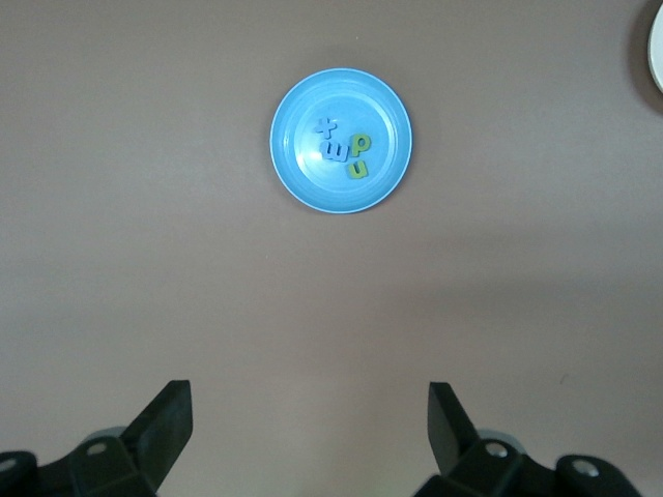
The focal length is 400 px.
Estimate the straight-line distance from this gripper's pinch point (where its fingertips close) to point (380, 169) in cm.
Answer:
46.0

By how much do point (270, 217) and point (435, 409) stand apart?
19.56 inches

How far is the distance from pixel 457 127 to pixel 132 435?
0.566 metres

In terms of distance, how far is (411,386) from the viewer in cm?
63.3

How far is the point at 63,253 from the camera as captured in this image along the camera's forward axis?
24.72 inches

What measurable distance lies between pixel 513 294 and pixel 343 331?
0.867ft

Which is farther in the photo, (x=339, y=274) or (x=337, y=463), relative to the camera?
(x=337, y=463)

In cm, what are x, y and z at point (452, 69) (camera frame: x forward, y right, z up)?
(56.4, 16.6, 25.9)

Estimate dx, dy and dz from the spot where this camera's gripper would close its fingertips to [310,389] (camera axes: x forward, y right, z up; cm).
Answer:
(47.7, -2.9, -15.7)

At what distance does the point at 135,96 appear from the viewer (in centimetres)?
58.9

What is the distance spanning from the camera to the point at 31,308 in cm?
64.3

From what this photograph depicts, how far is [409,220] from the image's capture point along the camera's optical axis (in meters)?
0.596

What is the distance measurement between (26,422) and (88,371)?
0.149 meters

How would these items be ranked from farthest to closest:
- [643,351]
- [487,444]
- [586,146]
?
1. [643,351]
2. [586,146]
3. [487,444]

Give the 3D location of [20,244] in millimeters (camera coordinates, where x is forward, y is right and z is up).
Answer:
(629, -498, 13)

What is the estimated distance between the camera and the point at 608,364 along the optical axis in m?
0.614

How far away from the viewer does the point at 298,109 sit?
57.0cm

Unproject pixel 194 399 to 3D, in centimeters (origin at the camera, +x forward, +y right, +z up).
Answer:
(65.3, -23.0, -23.9)

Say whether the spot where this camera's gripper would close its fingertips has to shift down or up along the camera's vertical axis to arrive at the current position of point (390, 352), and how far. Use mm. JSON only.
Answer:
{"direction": "down", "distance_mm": 93}

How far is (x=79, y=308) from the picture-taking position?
0.640 metres

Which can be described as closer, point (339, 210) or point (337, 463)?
point (339, 210)

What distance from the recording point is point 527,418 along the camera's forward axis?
63.2cm

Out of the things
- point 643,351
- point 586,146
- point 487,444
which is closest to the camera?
point 487,444

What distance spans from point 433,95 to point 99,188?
51.8cm

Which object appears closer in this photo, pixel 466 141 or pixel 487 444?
pixel 487 444

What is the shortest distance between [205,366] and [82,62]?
0.494 meters

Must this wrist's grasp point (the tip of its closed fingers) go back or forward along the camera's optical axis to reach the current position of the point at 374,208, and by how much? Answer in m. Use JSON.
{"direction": "forward", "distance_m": 0.432}
